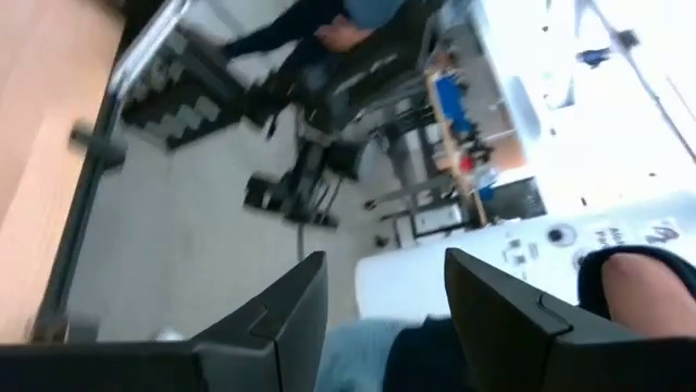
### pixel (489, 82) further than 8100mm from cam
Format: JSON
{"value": false}

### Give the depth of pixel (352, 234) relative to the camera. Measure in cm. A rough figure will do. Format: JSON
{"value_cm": 300}

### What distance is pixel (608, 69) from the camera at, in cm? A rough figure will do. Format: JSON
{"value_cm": 397}

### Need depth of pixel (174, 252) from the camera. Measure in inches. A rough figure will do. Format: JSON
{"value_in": 53}

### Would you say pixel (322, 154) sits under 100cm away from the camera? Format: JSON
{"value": true}

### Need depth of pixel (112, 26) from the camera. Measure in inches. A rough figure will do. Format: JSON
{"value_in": 18}

